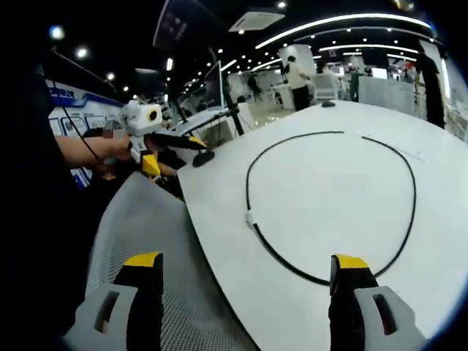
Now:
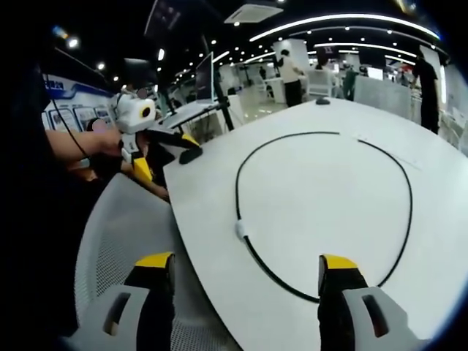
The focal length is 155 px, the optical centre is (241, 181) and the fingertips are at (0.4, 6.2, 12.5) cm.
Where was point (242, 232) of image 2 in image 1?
[252, 220]
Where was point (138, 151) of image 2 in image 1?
[147, 150]
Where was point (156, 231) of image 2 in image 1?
[170, 228]
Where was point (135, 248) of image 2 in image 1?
[151, 241]
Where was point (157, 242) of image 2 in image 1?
[172, 239]
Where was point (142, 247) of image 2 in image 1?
[157, 241]
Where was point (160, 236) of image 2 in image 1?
[175, 233]
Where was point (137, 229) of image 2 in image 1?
[153, 224]
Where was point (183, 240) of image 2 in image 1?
[198, 237]
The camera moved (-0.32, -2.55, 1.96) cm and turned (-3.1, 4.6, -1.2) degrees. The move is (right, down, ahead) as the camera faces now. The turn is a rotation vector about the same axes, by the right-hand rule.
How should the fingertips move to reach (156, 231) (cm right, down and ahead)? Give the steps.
Same point in image 1: (170, 228)
Lens distortion: too large to triangulate
Estimated depth ≈ 27.3 cm
Right of the camera ≈ -17.6 cm
Down from the camera ≈ 10.2 cm
Offset = (right, down, depth) - fingertips = (-17.6, 10.2, 27.3) - (0.4, 6.2, 12.5) = (-18.0, 4.0, 14.8) cm
Would the fingertips close on that exact spot? no
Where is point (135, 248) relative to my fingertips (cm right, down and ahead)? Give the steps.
Same point in image 1: (151, 241)
Lens distortion: too large to triangulate
Estimated depth ≈ 20.2 cm
Right of the camera ≈ -18.2 cm
Down from the camera ≈ 11.4 cm
Offset = (right, down, depth) - fingertips = (-18.2, 11.4, 20.2) - (0.4, 6.2, 12.5) = (-18.6, 5.2, 7.7) cm
Would the fingertips close on that exact spot? no
